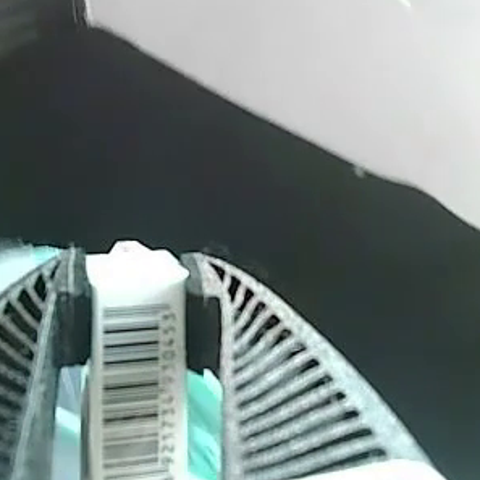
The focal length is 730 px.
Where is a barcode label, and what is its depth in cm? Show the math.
Position in the image: (130, 400)
Opposite edges: (135, 306), (135, 477)
Apparent size = 477 - 306 = 171 px
True size: about 3.0 cm
Distance = focal length * true size / apparent size = 730 * 3.0 / 171 = 12.8 cm
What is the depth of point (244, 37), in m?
0.543
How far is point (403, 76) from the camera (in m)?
0.450
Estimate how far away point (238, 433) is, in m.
0.090
